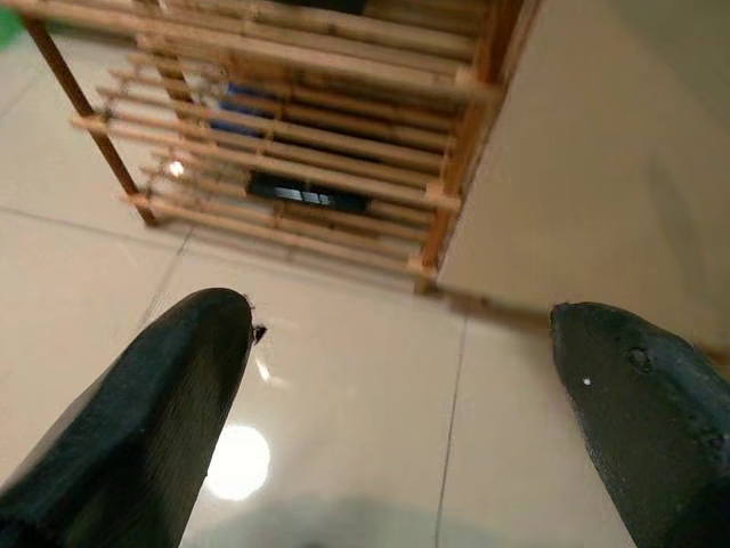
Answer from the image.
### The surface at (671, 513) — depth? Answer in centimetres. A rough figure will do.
6 cm.

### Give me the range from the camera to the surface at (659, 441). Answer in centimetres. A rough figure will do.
7 cm.

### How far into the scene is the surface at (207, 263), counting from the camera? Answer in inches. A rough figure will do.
34 in.

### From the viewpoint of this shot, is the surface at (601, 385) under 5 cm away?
No.

